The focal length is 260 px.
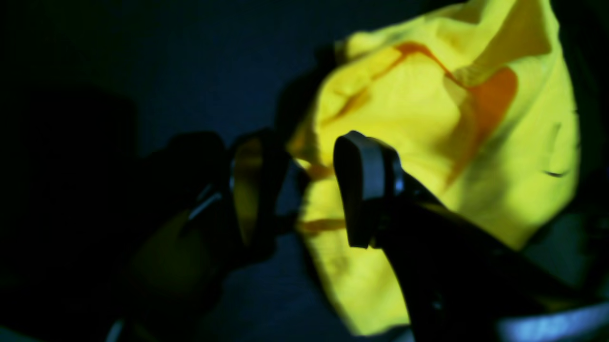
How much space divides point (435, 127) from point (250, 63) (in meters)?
0.13

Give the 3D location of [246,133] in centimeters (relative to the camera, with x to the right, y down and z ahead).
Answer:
(-4.1, -2.6, 16.7)

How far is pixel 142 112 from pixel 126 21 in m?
0.05

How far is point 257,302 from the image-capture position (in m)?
0.17

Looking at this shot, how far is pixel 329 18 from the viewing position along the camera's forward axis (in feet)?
0.62

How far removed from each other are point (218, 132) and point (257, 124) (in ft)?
0.08

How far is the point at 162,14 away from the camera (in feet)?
0.51

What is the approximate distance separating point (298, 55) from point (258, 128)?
6.0 centimetres

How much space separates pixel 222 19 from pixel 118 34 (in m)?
0.06

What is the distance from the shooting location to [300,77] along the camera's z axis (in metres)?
0.18

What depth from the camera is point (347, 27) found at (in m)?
0.19

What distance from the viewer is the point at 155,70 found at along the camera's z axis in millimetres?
152

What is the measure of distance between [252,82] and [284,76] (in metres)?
0.02

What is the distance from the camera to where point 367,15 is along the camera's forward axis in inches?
7.80

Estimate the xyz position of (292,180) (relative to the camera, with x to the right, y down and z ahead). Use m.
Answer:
(-0.011, 0.004, 0.174)

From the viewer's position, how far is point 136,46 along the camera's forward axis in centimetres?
14.9

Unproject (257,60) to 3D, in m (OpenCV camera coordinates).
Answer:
(-0.034, -0.075, 0.171)

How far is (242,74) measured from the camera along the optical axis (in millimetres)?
168
